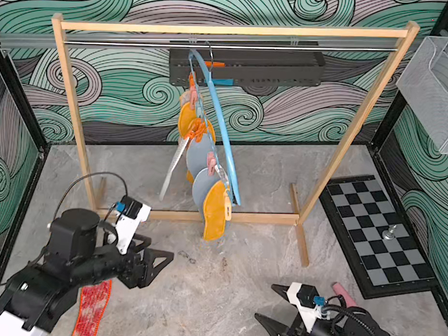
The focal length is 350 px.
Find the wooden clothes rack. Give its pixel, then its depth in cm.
(298, 216), 99.1 cm
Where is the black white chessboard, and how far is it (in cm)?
(380, 253), 92.5 cm
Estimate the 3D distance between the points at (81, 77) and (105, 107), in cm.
11.9
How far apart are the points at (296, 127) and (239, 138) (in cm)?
20.3
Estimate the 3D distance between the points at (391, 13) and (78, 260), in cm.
97.7
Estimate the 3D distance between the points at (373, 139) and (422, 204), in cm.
30.3
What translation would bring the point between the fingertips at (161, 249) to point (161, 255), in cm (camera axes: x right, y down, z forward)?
0.6, -0.1, -5.5
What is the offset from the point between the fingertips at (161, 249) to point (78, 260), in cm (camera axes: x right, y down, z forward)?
-11.6, -1.2, -13.7
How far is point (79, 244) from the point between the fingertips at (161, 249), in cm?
20.1
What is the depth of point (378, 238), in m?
0.96
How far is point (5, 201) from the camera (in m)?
1.05
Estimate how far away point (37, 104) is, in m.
1.16
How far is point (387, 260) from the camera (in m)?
0.91
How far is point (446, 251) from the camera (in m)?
0.95
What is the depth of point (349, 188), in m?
1.07
